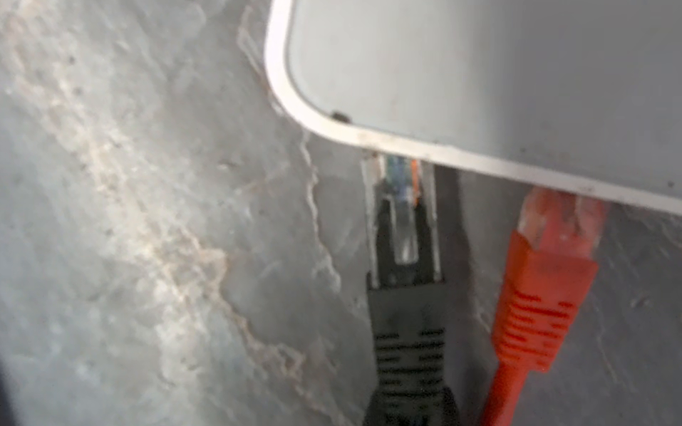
For pixel (144, 311) and pixel (672, 112), which is farther from the camera? Answer: pixel (144, 311)
Tell me how far into the scene pixel (125, 390) sits, measured from the camera. Give it in centimetres. Just the number. Answer: 10.0
Give the depth of pixel (293, 109) relative to the camera. Give it in centimetres. Just the number. Answer: 7.0
